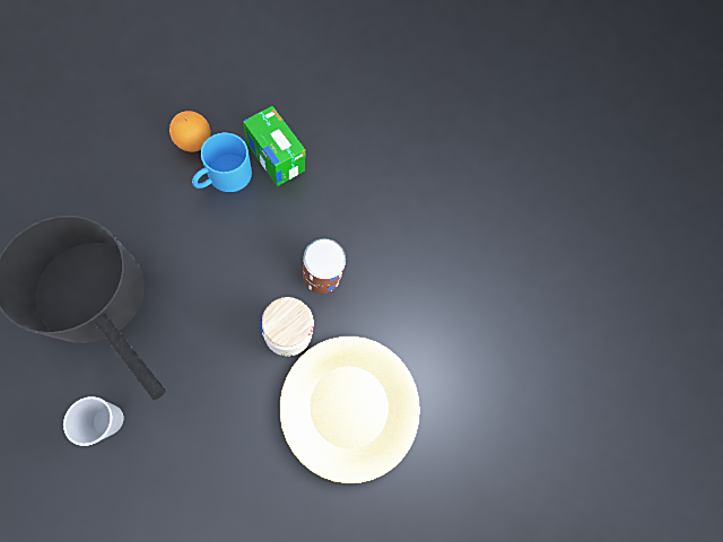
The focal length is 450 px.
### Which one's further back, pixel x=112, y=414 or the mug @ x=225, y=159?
the mug @ x=225, y=159

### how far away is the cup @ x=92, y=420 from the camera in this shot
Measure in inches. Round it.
29 in

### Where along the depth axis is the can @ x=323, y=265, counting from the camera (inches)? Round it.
30 in

